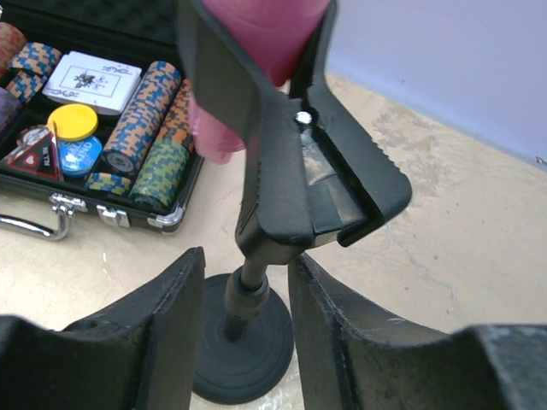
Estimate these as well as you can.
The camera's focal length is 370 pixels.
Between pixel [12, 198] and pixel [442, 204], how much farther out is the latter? 0.098 m.
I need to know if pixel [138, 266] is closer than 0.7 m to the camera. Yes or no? yes
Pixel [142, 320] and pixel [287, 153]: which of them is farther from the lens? Probably pixel [287, 153].
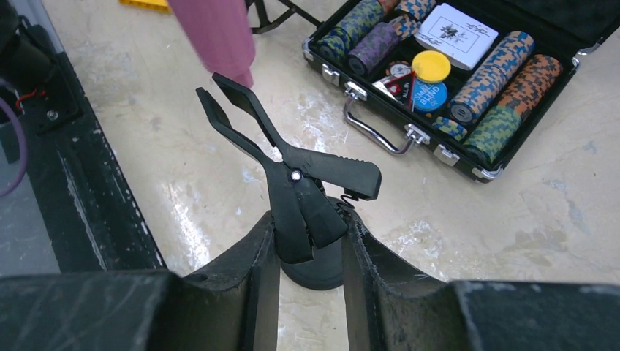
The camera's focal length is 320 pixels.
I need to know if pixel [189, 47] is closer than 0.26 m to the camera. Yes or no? no
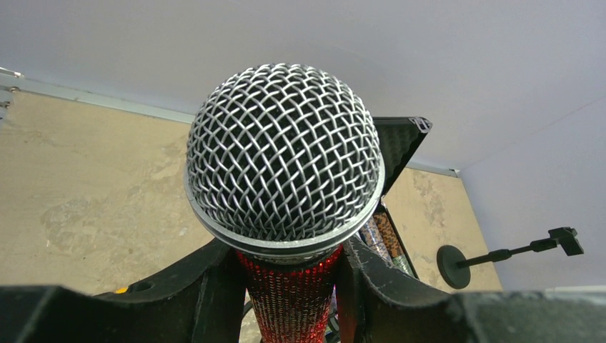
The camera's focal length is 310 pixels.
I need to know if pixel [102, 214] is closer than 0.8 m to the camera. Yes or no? yes
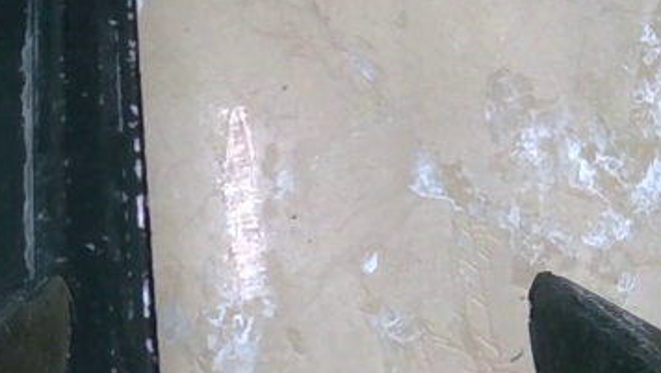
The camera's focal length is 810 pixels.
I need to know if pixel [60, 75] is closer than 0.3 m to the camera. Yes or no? no
